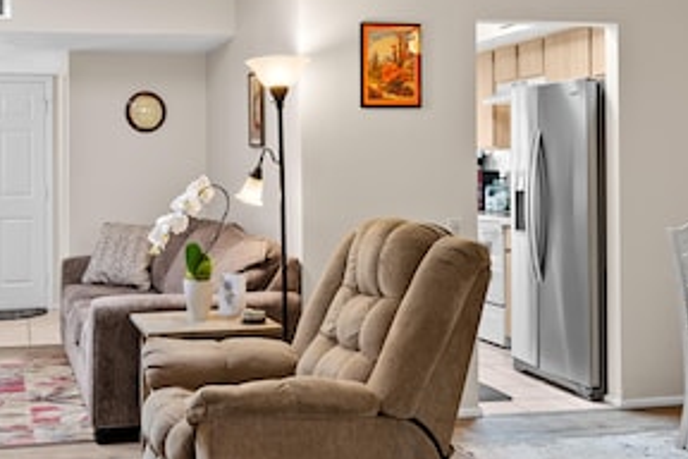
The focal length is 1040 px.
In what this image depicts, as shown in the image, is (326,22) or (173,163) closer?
(326,22)

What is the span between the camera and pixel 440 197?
5.48 metres

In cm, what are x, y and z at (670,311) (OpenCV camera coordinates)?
(179, 45, 596)

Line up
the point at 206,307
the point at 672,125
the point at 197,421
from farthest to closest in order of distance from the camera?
the point at 672,125 > the point at 206,307 > the point at 197,421

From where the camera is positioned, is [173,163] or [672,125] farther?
[173,163]

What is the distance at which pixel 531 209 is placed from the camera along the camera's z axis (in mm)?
6408

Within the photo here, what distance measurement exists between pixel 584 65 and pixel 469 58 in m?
1.45

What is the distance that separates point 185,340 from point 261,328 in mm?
362

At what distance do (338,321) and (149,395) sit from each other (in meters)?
0.83

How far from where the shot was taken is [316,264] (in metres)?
5.29

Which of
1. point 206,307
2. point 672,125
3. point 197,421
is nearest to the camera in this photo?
point 197,421

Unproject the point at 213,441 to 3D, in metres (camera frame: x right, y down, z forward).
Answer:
(-0.41, 0.65, 3.22)

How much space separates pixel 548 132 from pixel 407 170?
1230 millimetres

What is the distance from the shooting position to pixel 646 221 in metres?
5.87

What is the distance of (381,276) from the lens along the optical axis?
3.61m

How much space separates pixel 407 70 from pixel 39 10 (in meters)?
2.46

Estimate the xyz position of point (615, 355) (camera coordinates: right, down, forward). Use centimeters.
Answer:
(147, 68, 590)

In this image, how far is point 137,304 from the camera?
502 centimetres

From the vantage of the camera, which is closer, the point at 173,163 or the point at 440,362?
the point at 440,362

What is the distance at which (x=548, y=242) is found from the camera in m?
6.31

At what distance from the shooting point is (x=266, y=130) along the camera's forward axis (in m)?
5.90

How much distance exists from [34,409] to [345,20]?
2623mm

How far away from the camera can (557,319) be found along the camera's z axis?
6.26 metres
